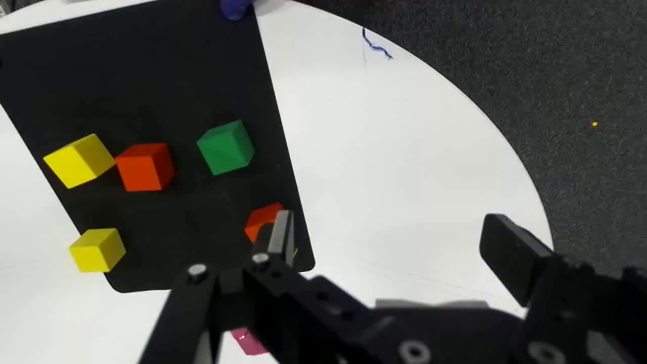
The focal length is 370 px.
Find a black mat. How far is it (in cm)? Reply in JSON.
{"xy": [167, 101], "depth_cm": 47.7}
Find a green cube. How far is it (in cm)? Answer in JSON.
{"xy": [226, 148], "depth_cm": 44.6}
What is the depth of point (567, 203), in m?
1.475
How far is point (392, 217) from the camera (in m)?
0.554
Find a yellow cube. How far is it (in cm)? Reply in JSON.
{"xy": [79, 160], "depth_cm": 46.5}
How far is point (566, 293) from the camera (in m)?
0.096
